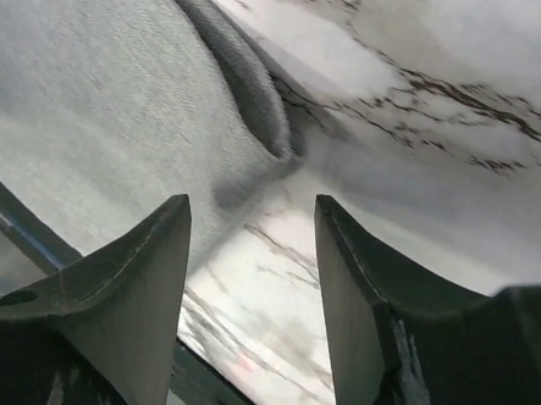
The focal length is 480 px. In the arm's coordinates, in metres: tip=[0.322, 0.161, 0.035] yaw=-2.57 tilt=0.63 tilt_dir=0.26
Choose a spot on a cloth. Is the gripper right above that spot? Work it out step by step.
Cloth: at (111, 96)
Spot straight below the gripper: (284, 172)
Gap right in the image ≈ -0.085 m
Gap up in the image ≈ -0.001 m
Image right, in the arm's axes = (cos(yaw), sin(yaw)) = (cos(-2.57), sin(-2.57)) = (-0.841, -0.541)
Image up, in the arm's axes = (-sin(yaw), cos(yaw)) = (0.541, -0.841)
Move = gap right * image right + gap up * image up = -0.085 * (-0.841, -0.541) + (-0.001) * (0.541, -0.841) = (0.071, 0.047) m
Target = tip + move = (0.322, 0.161) + (0.071, 0.047) = (0.393, 0.208) m
Length of the move = sqrt(0.071^2 + 0.047^2) = 0.085 m
Lined up (within 0.02 m)? 0.085 >= 0.02, so no
